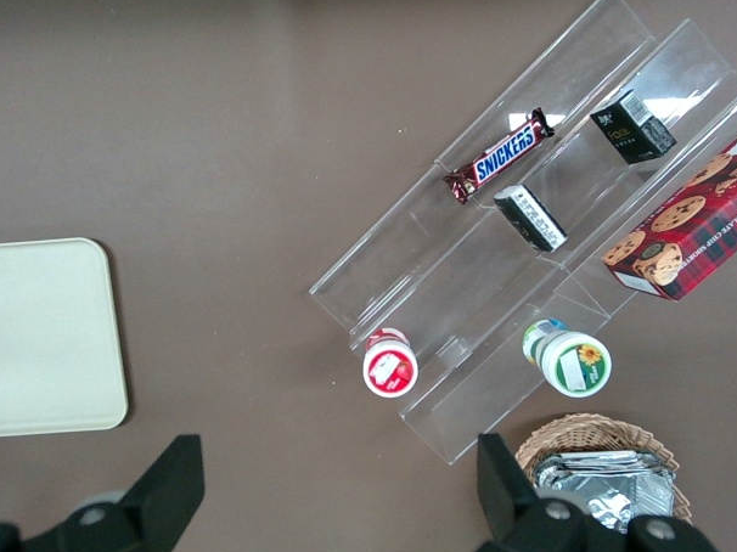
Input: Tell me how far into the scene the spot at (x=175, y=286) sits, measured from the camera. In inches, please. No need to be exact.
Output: 24 in.
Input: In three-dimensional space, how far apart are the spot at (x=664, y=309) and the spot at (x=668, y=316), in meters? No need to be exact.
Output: 0.01 m.
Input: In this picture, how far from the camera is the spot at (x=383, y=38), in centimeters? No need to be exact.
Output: 58 cm.
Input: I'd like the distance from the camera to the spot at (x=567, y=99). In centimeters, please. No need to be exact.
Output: 58 cm.
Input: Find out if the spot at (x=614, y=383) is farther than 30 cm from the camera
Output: Yes.
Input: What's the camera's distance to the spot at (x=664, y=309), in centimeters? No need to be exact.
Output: 60 cm.
